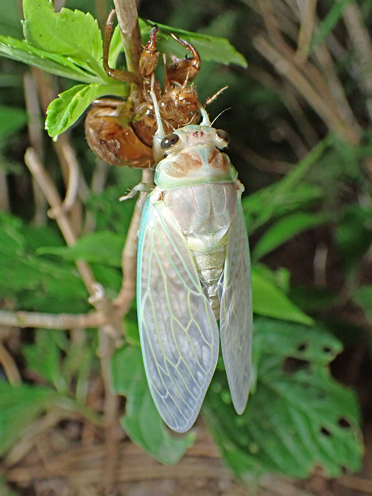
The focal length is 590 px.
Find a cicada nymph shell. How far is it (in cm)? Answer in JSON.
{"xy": [137, 113], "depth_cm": 9.9}
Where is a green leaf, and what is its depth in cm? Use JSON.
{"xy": [288, 410], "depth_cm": 17.4}
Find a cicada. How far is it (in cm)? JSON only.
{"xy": [192, 272], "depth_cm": 11.4}
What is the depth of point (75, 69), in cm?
9.3
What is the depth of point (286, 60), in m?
0.236
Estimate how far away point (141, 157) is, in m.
0.104
